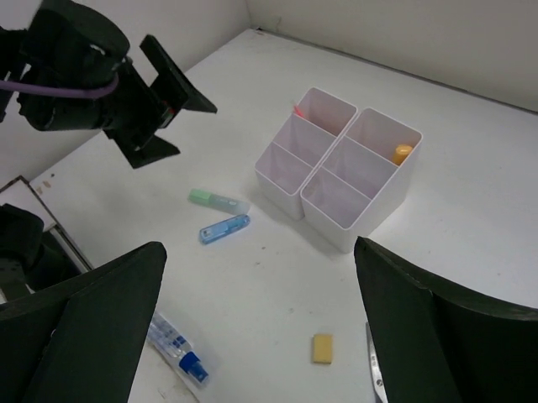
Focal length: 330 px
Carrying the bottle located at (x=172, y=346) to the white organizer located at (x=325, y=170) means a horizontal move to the right in the frame.
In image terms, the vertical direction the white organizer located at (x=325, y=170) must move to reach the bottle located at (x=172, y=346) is down.
